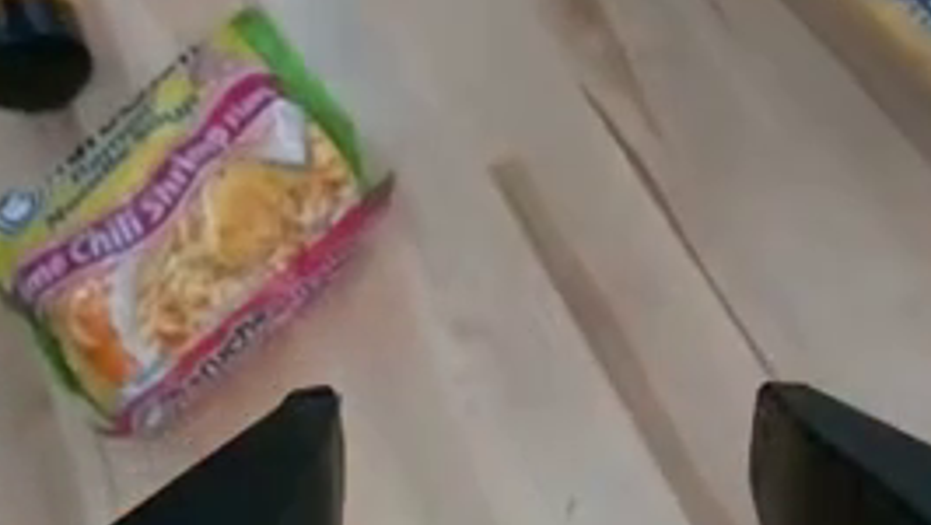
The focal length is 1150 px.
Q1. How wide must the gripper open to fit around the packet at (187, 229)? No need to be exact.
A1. 127 mm.

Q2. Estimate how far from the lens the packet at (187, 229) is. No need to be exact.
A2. 375 mm.

